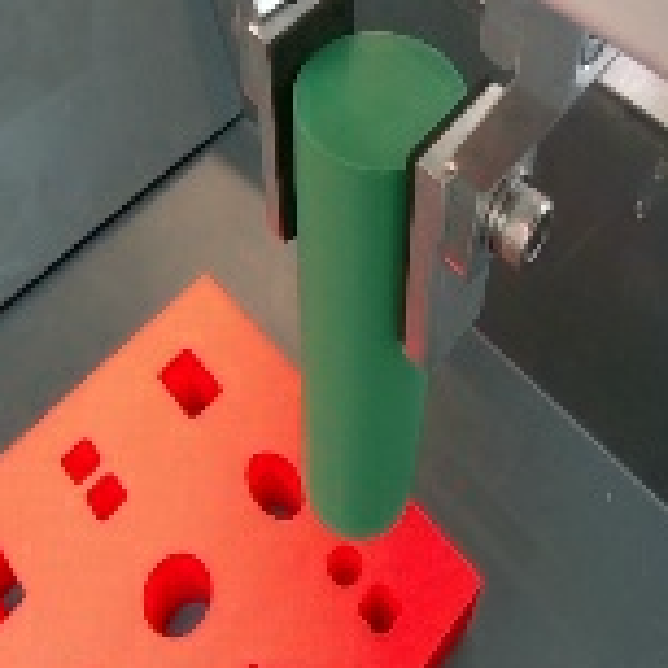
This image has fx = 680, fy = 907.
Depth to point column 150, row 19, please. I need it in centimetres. 55.5
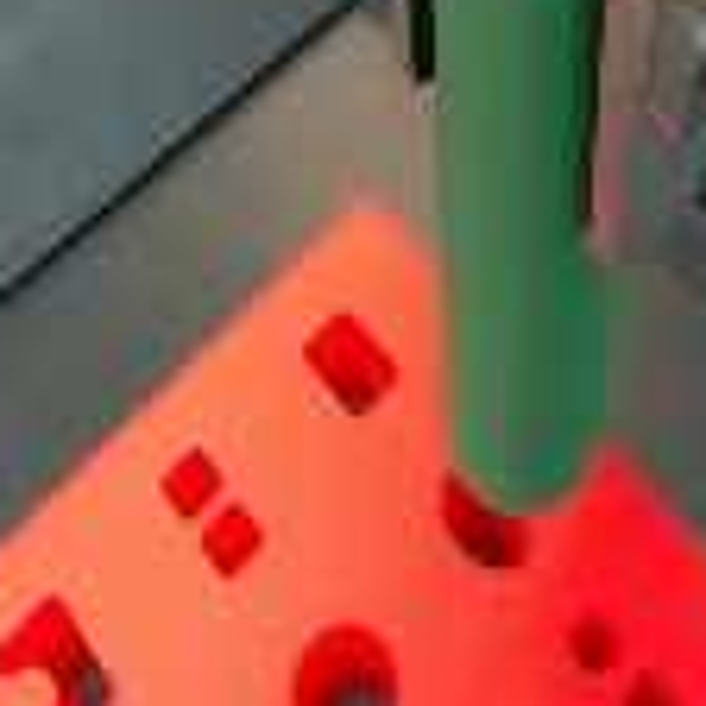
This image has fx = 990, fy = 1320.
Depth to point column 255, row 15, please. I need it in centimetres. 53.5
